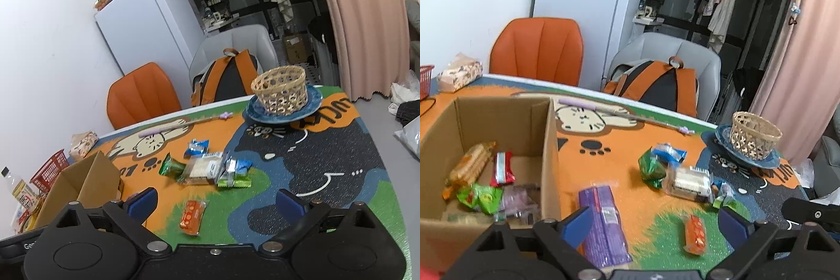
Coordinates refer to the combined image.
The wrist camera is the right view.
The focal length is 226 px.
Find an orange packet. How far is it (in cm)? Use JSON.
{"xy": [694, 234], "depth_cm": 24.9}
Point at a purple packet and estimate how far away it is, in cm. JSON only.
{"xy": [603, 226], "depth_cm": 22.3}
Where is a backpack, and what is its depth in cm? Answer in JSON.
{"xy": [658, 86], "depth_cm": 79.6}
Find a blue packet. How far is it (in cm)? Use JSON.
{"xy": [668, 152], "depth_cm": 37.1}
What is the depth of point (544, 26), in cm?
89.5
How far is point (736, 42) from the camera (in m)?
2.828
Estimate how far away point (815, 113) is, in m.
1.527
